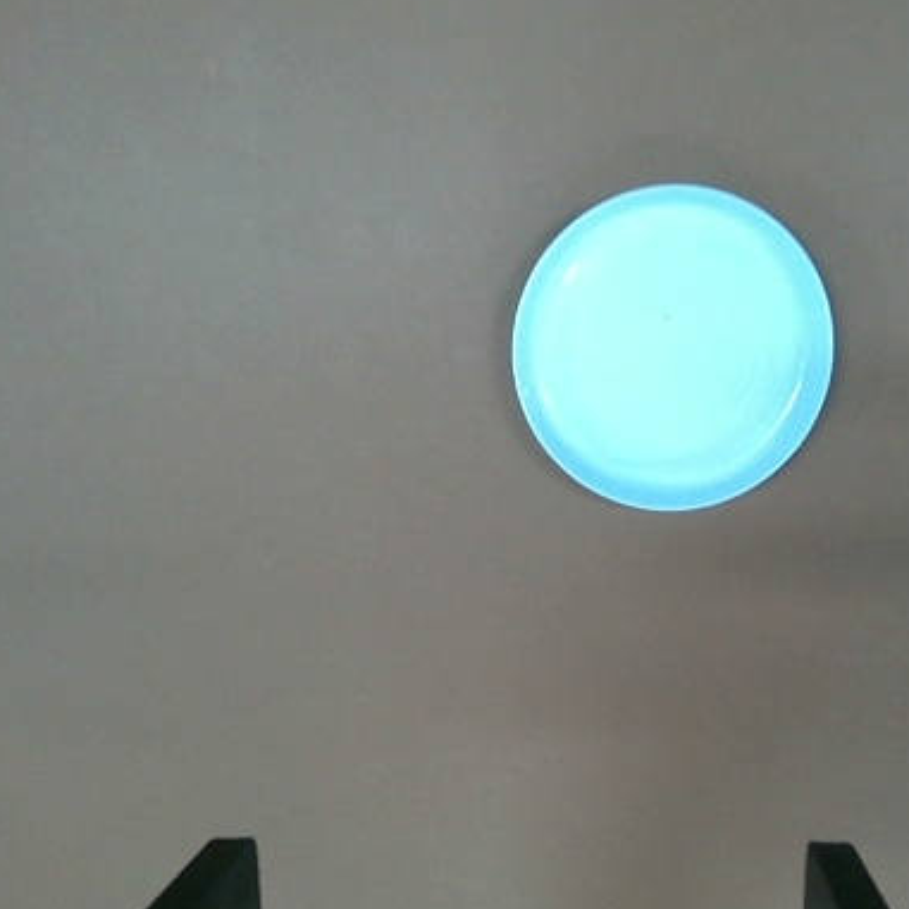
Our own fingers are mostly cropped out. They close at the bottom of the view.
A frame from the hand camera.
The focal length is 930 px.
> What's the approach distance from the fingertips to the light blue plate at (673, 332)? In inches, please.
~15.6 inches
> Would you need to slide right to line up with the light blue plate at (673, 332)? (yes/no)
Yes
